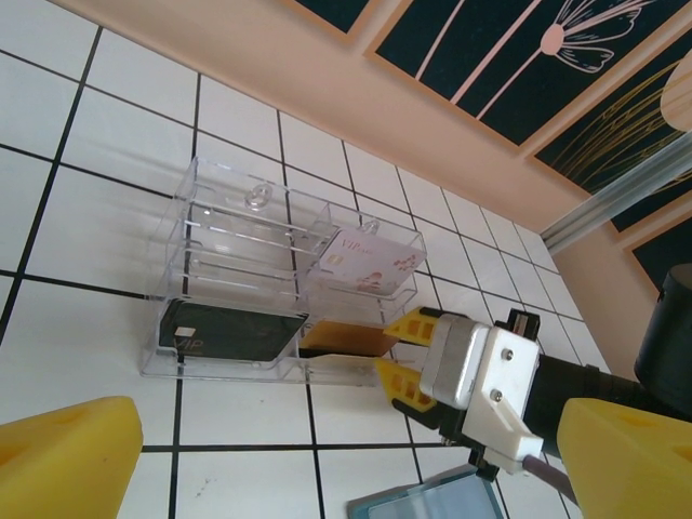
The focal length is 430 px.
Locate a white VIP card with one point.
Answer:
[363, 260]

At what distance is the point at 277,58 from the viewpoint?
0.507 metres

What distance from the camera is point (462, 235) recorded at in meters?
0.646

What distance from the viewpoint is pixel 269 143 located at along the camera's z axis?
48.1 centimetres

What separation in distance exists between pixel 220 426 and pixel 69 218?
176 mm

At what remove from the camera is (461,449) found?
0.397 m

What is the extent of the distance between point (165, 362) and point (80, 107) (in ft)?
0.759

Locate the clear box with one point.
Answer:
(250, 269)

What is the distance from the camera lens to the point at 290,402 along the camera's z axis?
31.8 cm

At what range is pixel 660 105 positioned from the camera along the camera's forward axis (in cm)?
66.3

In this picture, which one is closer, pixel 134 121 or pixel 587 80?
pixel 134 121

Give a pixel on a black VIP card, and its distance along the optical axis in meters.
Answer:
[226, 331], 0.280 meters

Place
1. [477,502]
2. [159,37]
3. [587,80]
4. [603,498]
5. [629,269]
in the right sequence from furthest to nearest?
1. [629,269]
2. [587,80]
3. [159,37]
4. [477,502]
5. [603,498]

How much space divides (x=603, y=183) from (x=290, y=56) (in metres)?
0.635

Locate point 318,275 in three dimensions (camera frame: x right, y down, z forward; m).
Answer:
(-0.019, 0.010, 0.329)

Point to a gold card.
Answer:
[344,338]

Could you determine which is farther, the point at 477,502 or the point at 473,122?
the point at 473,122

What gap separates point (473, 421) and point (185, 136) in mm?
355

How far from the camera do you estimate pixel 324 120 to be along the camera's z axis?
0.574 metres

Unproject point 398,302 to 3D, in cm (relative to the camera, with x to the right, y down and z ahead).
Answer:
(5.9, 4.3, 46.1)

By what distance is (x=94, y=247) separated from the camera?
294mm
